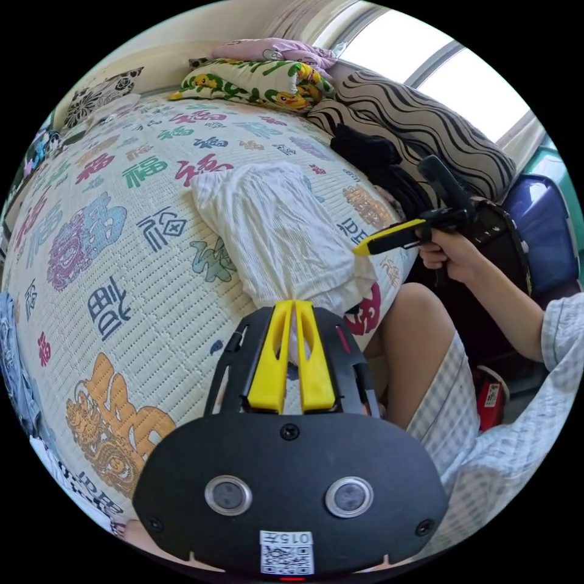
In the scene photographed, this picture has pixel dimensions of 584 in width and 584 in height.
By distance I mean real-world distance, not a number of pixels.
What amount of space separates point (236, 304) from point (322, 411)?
15.0 centimetres

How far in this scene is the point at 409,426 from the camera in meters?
0.19

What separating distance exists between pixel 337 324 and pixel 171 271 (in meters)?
0.18

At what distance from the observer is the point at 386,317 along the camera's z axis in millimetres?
296

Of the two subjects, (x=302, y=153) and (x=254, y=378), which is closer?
(x=254, y=378)

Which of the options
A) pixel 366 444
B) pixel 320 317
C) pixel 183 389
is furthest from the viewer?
pixel 183 389

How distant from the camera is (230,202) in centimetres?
20.7

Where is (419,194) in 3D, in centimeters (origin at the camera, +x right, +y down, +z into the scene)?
(41.4, -34.2, 41.1)

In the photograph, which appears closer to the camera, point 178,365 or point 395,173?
point 178,365

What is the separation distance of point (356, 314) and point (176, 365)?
235 millimetres

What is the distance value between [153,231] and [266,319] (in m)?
0.20

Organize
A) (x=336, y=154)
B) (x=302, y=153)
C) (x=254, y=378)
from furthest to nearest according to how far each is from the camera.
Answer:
(x=336, y=154) → (x=302, y=153) → (x=254, y=378)

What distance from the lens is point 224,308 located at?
17.6 cm

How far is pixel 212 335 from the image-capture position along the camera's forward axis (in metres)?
0.16

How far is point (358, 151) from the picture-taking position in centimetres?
45.5

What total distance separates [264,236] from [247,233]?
0.02 m

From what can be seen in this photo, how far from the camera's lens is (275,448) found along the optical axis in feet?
0.13

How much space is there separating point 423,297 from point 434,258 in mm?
101

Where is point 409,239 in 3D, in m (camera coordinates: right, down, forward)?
(0.147, -0.075, 0.181)

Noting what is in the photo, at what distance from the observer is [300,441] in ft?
0.14

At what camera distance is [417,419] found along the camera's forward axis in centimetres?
18.2

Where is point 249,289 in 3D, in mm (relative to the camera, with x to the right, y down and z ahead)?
(-50, -9, 185)
